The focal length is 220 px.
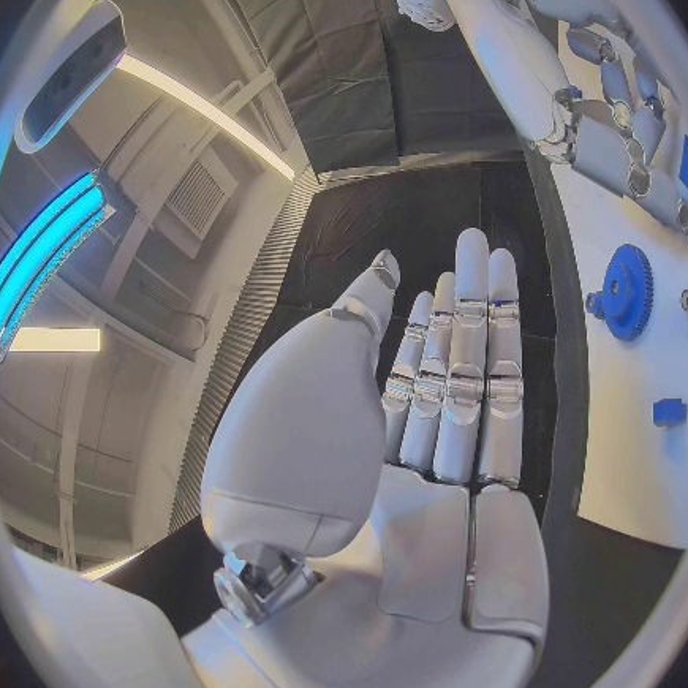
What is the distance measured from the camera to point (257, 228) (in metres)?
1.723

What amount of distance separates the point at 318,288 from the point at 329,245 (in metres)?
0.225

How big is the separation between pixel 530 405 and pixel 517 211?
25.69 inches

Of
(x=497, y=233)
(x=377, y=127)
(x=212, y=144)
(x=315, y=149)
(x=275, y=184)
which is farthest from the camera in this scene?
(x=275, y=184)

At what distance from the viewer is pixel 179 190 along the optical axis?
4.289 ft

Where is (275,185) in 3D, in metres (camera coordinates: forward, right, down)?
(1.875, -0.694, -1.258)

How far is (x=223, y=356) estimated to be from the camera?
1.346 m

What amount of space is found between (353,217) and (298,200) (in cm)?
67.2

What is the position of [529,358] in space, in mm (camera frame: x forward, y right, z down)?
(519, 577, 39)

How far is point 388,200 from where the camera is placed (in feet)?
3.386

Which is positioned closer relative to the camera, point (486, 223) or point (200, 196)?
point (486, 223)

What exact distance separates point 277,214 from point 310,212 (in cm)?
44.4

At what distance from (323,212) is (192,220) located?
47.55 inches

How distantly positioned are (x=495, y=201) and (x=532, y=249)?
257mm

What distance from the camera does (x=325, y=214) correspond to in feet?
4.130

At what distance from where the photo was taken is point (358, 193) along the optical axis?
1171 millimetres

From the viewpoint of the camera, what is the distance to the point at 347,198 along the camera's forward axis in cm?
120.6

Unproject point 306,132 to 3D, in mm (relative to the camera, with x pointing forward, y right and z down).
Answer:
(1097, -255, -1065)

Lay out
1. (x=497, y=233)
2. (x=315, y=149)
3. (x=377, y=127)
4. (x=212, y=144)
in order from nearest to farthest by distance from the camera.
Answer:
1. (x=497, y=233)
2. (x=377, y=127)
3. (x=315, y=149)
4. (x=212, y=144)

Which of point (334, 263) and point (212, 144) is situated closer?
point (334, 263)

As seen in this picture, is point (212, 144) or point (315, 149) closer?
point (315, 149)

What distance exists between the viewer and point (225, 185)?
5.459 ft

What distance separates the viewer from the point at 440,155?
968 millimetres
